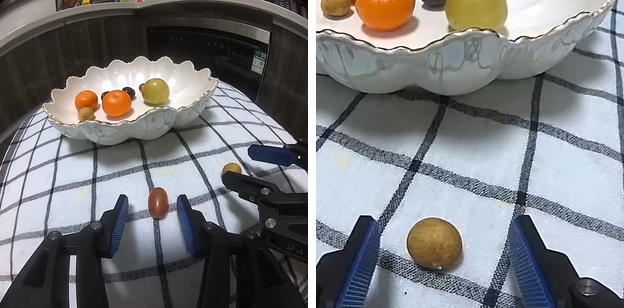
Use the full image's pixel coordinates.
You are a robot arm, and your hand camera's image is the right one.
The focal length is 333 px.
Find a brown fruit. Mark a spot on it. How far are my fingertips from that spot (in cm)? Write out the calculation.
Where the fingertips would meet: pixel (446, 225), depth: about 12.9 cm
Brown fruit: pixel (434, 243), depth: about 12.8 cm
Ahead = object depth - fingertip depth = 12.8 - 12.9 = -0.1 cm
Right of the fingertips: about -0.5 cm
Down from the fingertips: about 0.7 cm
Distance = sqrt(ahead^2 + right^2 + down^2) = sqrt((-0.1)^2 + (-0.5)^2 + 0.7^2) = 0.9 cm
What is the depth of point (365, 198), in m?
0.16
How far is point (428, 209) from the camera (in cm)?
15.9
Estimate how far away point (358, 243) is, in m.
0.10
